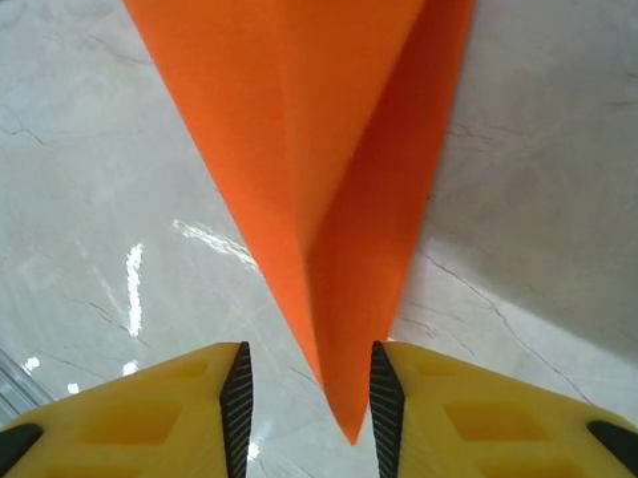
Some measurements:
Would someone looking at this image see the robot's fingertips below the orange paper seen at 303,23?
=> Yes.
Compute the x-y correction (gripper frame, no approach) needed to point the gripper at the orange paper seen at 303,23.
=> Left 0.1 cm / up 5.3 cm.
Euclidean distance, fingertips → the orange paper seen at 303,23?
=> Roughly 6.5 cm.
